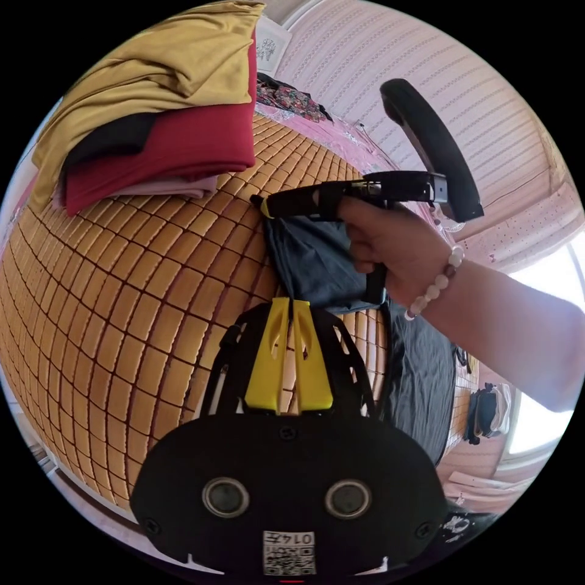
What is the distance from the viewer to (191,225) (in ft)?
0.630

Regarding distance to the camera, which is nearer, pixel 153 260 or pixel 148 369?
pixel 148 369

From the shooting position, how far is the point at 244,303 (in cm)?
19.8

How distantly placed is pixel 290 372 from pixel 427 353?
431 mm

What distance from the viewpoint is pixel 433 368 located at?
0.385 m

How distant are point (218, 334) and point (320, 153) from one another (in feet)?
1.953

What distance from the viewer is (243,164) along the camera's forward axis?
0.625 ft

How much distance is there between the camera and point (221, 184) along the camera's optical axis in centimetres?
23.0

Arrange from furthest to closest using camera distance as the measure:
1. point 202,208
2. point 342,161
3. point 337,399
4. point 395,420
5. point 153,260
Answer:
1. point 342,161
2. point 395,420
3. point 202,208
4. point 153,260
5. point 337,399

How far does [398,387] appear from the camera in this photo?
0.269m

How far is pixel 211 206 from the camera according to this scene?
0.213 metres

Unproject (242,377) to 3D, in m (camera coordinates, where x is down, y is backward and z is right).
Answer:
(0.034, -0.068, -0.023)

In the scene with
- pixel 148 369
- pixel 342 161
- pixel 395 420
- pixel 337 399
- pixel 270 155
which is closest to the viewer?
pixel 337 399

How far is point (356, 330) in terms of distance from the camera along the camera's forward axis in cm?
26.7

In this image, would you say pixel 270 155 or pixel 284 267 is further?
pixel 270 155

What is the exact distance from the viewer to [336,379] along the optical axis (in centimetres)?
6.9

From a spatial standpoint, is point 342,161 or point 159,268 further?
point 342,161

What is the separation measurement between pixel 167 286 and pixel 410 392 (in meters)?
0.476

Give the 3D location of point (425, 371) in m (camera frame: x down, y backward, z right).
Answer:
(0.192, -0.352, 0.348)

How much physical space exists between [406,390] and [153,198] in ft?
1.881

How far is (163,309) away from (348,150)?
94.2 cm

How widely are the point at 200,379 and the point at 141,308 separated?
0.101m

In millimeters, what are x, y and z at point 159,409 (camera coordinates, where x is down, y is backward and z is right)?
(113, -121, -138)
